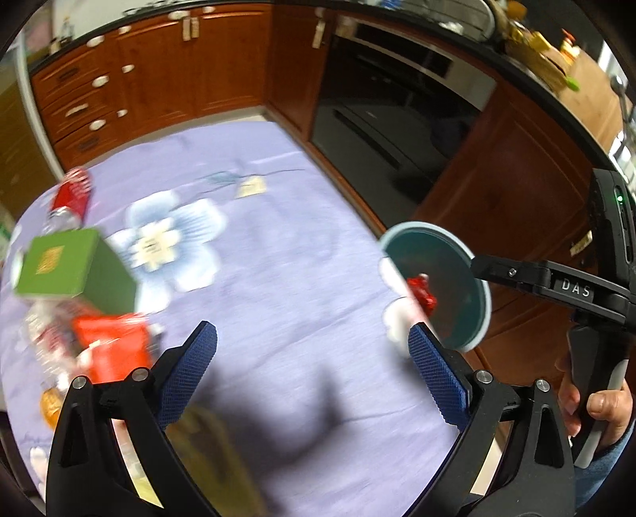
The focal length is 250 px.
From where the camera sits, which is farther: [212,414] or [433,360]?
[212,414]

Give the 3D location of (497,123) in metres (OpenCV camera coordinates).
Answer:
(0.386, -0.280, 0.337)

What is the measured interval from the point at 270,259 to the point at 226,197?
0.104 meters

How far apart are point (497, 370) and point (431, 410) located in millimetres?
602

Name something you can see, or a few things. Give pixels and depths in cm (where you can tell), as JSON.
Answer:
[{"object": "red packet", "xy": [113, 350], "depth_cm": 12.4}, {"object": "purple tablecloth", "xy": [258, 258], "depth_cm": 24.9}, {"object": "dark oven", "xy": [389, 131], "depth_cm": 62.1}, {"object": "green box", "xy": [72, 268]}, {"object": "red can", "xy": [72, 197]}, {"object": "red wrapper", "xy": [423, 293], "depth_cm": 37.4}]

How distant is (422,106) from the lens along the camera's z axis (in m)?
0.487

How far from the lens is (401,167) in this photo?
25.45 inches

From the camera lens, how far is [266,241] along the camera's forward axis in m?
0.261

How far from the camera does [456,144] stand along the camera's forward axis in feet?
1.509

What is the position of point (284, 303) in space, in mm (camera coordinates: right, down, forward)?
(-25, 42, 229)

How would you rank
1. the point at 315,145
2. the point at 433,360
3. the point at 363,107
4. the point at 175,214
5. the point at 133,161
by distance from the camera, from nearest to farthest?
the point at 433,360 < the point at 175,214 < the point at 133,161 < the point at 363,107 < the point at 315,145

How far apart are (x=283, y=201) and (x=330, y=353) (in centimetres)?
18.4

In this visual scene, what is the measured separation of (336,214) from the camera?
296 millimetres

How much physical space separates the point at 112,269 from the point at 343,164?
0.867 metres

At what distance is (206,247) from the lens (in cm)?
24.5

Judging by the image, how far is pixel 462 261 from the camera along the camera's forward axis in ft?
1.308

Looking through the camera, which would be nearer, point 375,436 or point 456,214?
point 375,436

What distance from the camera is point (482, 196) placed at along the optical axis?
0.454 meters
